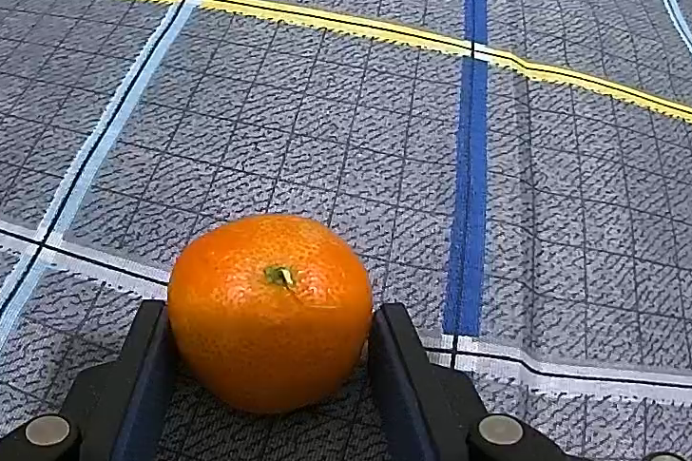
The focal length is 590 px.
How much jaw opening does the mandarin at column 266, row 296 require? 3.7 centimetres
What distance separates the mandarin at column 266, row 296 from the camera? 10.0 centimetres
